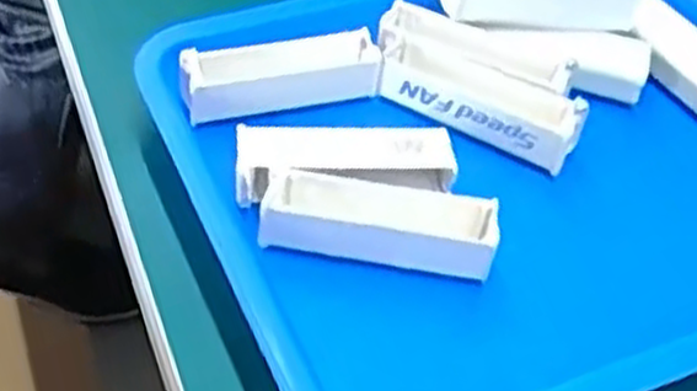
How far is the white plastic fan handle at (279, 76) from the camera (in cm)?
49.2
